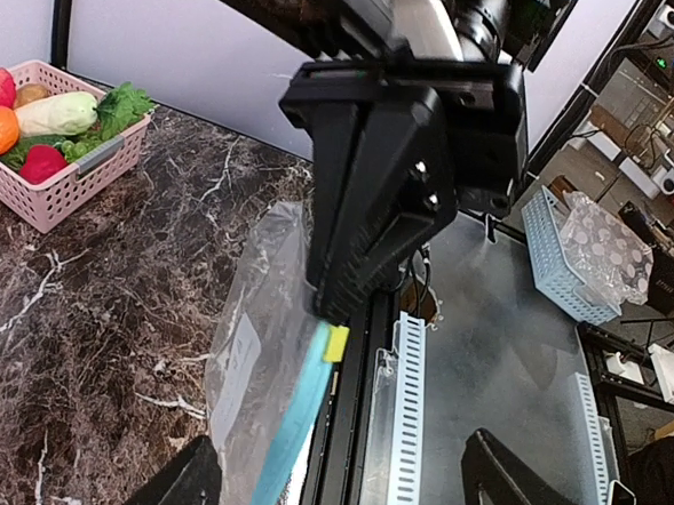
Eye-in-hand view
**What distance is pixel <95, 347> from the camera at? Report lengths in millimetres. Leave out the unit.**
333

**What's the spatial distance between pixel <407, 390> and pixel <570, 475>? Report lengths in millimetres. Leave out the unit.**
301

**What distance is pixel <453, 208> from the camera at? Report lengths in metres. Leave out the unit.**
0.166

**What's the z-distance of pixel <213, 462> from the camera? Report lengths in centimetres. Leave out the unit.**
9.1

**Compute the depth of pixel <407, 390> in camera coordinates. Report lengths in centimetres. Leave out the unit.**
44.7

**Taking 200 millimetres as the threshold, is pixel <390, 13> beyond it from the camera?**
No.

